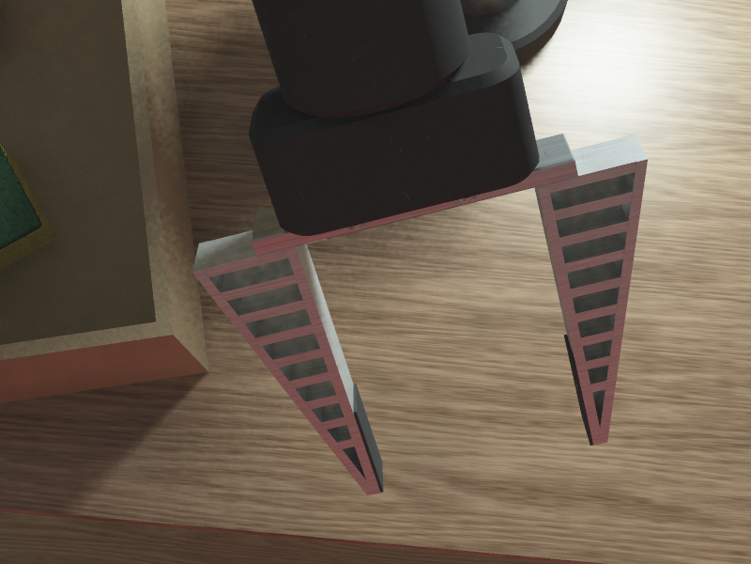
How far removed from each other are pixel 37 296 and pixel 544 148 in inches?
17.16

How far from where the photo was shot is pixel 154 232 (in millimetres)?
592

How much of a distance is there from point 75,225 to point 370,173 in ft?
1.387

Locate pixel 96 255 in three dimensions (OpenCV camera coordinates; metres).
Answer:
(-0.170, -0.016, 0.711)

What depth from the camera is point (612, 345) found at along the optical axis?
0.379 m

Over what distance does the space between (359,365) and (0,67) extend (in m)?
0.296

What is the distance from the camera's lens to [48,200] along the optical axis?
719 millimetres

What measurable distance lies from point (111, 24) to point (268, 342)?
43.5 centimetres

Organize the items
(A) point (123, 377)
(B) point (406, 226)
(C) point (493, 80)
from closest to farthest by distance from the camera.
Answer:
(C) point (493, 80) → (A) point (123, 377) → (B) point (406, 226)

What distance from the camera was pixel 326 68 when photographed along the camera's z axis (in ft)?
1.025

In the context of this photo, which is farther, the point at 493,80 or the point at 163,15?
the point at 163,15

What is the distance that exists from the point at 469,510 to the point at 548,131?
0.782 ft

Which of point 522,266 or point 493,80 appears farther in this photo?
point 522,266

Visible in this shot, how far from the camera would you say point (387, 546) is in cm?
67.4

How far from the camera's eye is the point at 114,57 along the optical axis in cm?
74.0

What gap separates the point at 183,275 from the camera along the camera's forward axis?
649 millimetres

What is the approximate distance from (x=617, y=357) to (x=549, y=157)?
74 millimetres

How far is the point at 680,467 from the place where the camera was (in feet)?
2.235

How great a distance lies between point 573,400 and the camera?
2.266 feet

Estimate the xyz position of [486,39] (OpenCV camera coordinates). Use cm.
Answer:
(3.3, -7.2, 34.6)

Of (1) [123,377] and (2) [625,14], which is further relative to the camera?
(2) [625,14]

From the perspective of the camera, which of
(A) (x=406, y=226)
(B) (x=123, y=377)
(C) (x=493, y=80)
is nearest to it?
(C) (x=493, y=80)

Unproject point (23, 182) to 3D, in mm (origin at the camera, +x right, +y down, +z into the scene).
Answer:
(-212, -60, 706)
